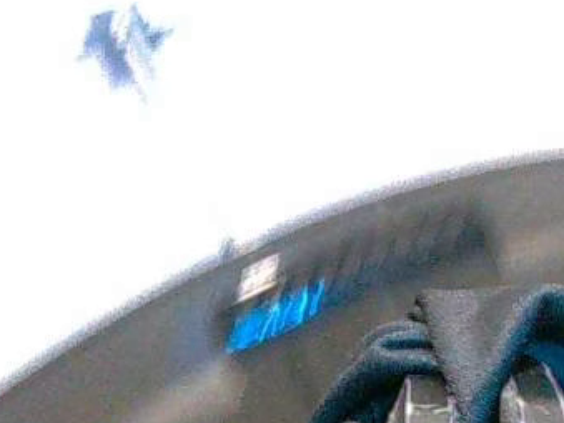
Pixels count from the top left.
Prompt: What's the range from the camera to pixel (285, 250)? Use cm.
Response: 33.1

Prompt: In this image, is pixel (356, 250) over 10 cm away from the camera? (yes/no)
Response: Yes.

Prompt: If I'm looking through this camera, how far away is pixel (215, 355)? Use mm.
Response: 315

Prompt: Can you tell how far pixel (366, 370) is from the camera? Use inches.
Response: 3.9

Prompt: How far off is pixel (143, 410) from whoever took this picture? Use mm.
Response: 306

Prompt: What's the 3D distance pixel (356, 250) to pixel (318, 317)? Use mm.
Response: 39

